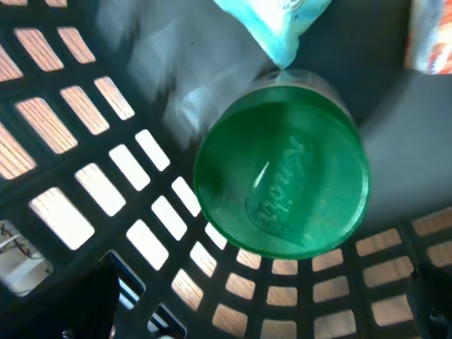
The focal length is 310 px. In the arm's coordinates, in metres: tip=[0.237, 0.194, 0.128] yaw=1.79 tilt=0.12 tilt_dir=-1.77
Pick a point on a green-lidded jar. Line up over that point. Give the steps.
Green-lidded jar: pixel (282, 170)
Going straight down, the gripper lands at: (266, 228)
Error right in the picture ≈ 0.006 m
Error up in the picture ≈ 0.025 m
Picture right, in the arm's axes = (cos(yaw), sin(yaw)) = (cos(1.79), sin(1.79)) = (-0.217, 0.976)
Picture up, in the arm's axes = (-sin(yaw), cos(yaw)) = (-0.976, -0.217)
Move = error right × picture right + error up × picture up = 0.006 × (-0.217, 0.976) + 0.025 × (-0.976, -0.217) = (-0.026, 0.000) m
Goal = tip + move = (0.237, 0.194) + (-0.026, 0.000) = (0.211, 0.194) m
Length of the move = √((-0.026)² + 0.000²) = 0.026 m
Lined up before moving (within 0.02 m)? 0.026 ≥ 0.02, so no
